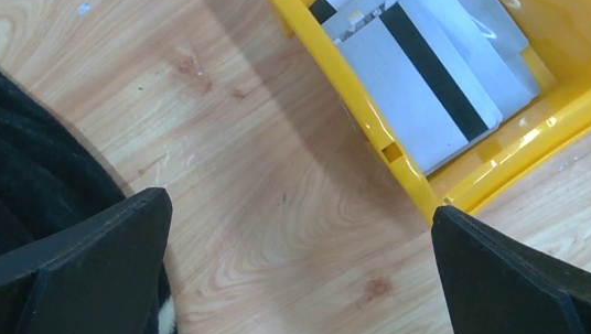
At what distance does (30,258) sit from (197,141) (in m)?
0.196

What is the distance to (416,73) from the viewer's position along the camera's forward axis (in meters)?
0.257

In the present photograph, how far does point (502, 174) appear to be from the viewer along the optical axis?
234 mm

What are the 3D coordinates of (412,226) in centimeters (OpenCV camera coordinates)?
(6.8, 3.4, 27.9)

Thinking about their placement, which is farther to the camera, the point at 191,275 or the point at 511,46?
the point at 191,275

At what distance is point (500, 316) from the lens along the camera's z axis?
10.0 centimetres

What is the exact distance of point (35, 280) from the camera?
83mm

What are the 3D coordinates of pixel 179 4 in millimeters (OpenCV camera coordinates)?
(-71, -98, 284)

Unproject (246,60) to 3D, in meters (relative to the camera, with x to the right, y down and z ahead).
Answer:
(-0.029, -0.064, 0.283)

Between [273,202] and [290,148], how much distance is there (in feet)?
0.110

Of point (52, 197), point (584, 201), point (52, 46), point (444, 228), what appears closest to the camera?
point (444, 228)

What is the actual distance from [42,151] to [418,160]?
0.208 m

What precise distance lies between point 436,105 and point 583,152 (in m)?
0.093

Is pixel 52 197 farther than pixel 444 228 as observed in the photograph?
Yes

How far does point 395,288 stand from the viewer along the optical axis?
0.281 meters

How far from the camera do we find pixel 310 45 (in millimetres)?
203

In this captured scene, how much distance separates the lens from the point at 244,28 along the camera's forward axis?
0.282 meters

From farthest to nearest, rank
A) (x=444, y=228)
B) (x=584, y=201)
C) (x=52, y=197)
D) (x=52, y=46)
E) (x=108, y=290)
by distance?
(x=52, y=46) > (x=584, y=201) > (x=52, y=197) > (x=444, y=228) > (x=108, y=290)

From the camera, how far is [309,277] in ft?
0.935

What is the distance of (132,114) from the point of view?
0.289 m

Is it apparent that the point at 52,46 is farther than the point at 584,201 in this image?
Yes

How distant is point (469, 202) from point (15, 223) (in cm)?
21.7

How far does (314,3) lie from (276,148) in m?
0.086
